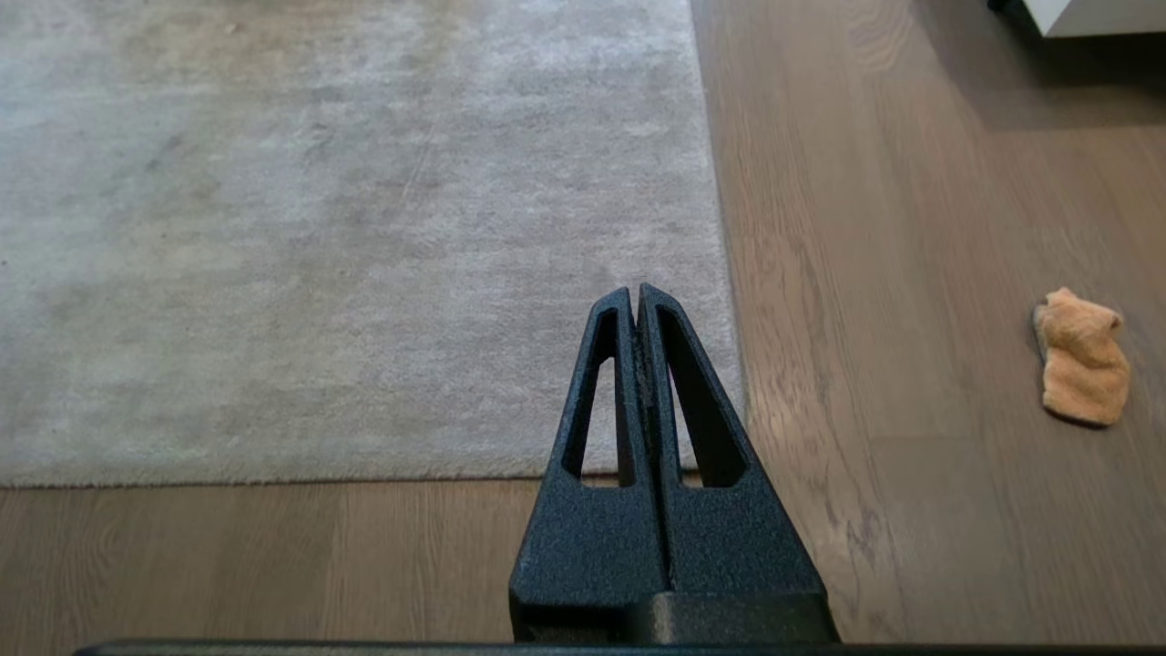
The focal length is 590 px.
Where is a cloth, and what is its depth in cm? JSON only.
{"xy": [1082, 358], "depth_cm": 69.4}
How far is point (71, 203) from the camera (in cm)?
90.3
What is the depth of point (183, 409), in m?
0.750
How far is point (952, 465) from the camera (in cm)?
68.6
